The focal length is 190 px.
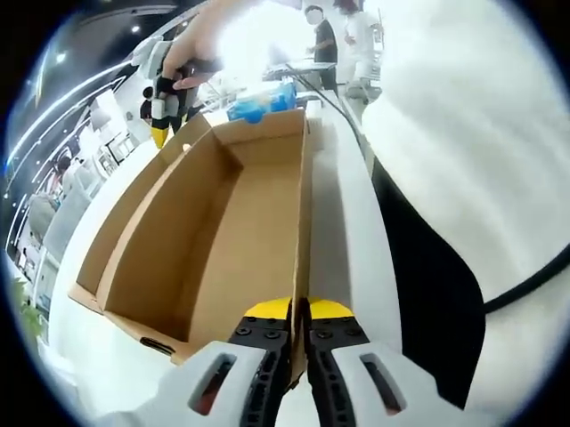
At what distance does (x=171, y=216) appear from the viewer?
0.179m

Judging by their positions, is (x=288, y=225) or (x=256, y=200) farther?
(x=256, y=200)

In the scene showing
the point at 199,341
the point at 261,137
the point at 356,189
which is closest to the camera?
the point at 199,341

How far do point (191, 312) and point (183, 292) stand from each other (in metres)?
0.029

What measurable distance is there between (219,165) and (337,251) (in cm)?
22.5

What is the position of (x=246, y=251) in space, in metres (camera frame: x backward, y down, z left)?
(-0.207, 0.038, 0.055)

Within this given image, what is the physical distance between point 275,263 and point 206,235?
10.6cm

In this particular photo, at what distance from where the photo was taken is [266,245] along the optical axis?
209mm

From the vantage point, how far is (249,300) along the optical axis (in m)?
0.169

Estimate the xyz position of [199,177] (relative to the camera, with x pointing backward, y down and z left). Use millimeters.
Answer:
(-235, -56, 132)

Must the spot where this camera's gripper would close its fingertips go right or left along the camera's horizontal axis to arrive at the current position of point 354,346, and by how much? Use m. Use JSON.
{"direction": "right", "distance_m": 0.024}

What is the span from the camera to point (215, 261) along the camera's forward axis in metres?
0.202

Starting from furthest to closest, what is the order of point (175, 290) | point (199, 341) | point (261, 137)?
1. point (261, 137)
2. point (175, 290)
3. point (199, 341)

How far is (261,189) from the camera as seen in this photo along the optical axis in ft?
0.889

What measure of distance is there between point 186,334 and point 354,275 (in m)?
0.185

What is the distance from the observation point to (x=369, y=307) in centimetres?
15.0

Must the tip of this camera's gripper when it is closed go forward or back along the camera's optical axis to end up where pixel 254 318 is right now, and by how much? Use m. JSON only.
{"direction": "back", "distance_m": 0.044}

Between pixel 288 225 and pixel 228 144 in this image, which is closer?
pixel 288 225

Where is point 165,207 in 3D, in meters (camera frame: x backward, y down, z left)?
(-0.171, -0.011, 0.142)

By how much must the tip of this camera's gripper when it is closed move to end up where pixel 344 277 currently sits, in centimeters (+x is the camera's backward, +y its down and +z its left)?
(-4.9, 0.8, -5.0)

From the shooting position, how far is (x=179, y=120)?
0.788ft

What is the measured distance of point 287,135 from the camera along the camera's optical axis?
273 millimetres

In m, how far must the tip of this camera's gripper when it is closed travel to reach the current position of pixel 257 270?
0.075

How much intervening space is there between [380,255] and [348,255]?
35mm

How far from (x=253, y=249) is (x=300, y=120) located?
19.3 cm

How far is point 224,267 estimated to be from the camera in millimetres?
196
